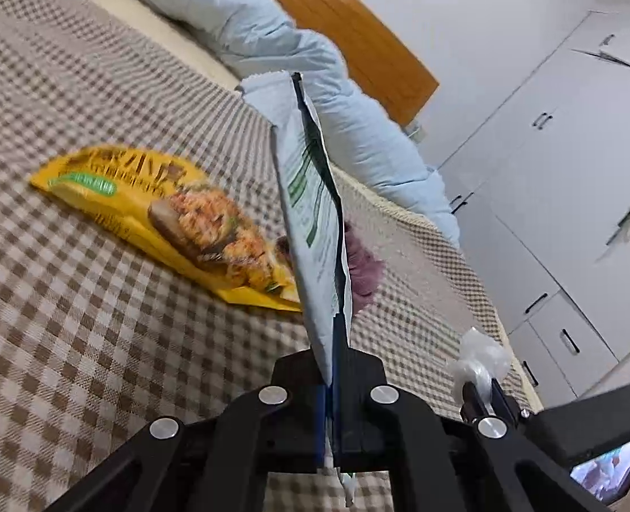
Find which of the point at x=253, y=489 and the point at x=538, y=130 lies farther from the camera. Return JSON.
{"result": "point at x=538, y=130"}
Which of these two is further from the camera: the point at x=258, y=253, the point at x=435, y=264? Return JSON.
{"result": "point at x=435, y=264"}
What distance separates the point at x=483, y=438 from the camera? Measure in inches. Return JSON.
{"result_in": 2.4}
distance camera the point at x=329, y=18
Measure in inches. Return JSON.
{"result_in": 59.4}
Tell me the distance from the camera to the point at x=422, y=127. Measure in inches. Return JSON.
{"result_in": 79.4}
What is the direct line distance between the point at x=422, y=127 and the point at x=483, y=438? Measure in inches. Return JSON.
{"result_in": 87.5}
